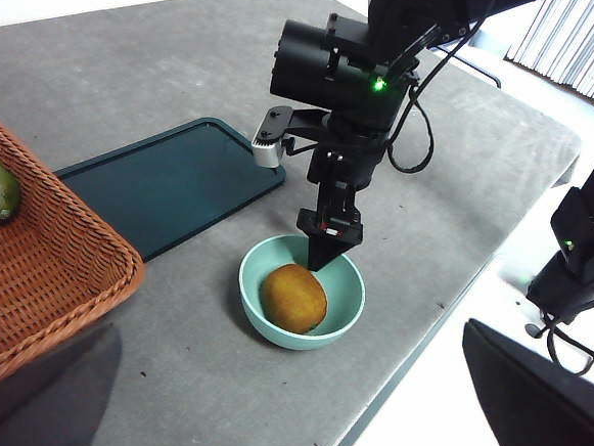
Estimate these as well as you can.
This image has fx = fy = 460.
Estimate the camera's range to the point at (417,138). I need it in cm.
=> 77.2 cm
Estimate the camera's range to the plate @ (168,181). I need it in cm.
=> 56.5 cm
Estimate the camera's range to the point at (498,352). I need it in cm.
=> 10.3 cm
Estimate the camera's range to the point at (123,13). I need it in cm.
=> 85.0 cm
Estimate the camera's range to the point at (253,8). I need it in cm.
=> 99.8 cm
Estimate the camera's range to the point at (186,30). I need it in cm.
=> 86.2 cm
